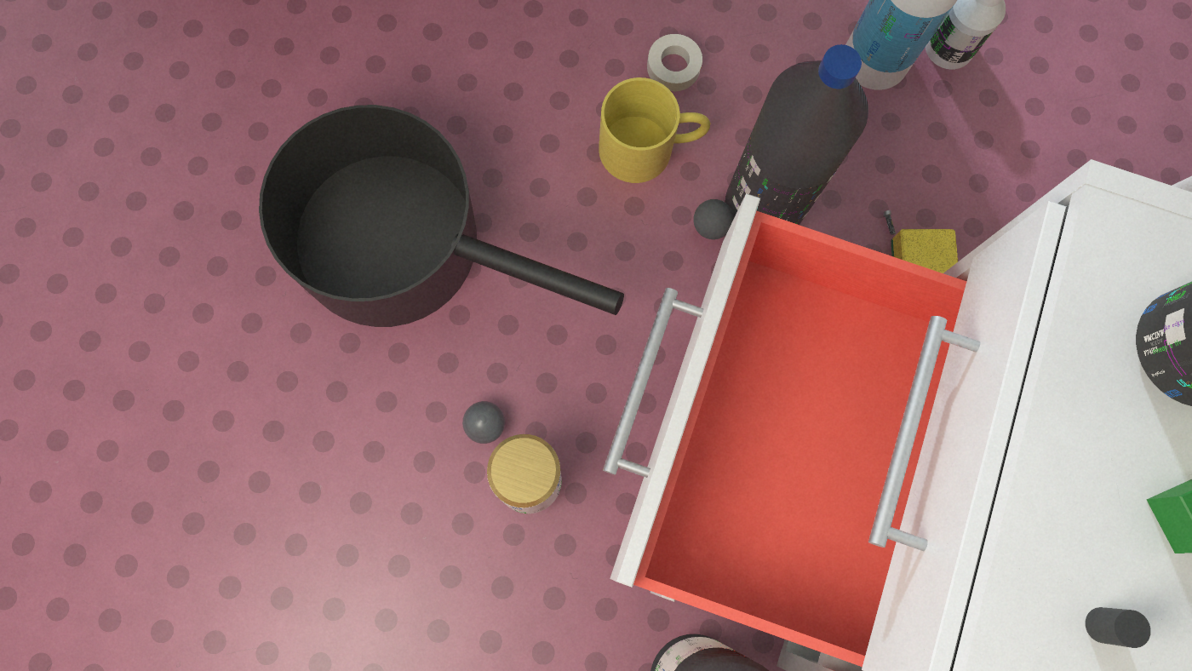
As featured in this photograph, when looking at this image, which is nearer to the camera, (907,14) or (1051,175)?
(907,14)

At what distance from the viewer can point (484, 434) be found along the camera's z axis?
963 mm

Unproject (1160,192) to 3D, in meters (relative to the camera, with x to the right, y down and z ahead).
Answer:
(0.350, -0.089, 0.604)

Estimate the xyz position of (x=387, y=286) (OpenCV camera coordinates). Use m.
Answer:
(-0.220, -0.052, 1.029)

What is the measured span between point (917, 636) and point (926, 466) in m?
0.133

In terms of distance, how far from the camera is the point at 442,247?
1.040 meters

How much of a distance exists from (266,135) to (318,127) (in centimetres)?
13.8

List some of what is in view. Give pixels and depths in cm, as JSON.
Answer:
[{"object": "bottle", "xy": [801, 135], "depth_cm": 81.9}, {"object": "cap", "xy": [1118, 627], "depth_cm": 51.5}]

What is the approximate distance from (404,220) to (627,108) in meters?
0.270

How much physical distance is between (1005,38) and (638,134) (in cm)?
44.3

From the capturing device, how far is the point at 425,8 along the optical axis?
3.634 feet

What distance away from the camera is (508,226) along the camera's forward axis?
1052 millimetres

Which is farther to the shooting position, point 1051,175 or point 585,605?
point 1051,175

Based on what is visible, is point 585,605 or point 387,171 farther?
point 387,171

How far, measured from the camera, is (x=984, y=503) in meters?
0.577

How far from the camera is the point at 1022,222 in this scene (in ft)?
2.154

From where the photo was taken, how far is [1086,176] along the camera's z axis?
1.986ft

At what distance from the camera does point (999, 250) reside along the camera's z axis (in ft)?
2.248
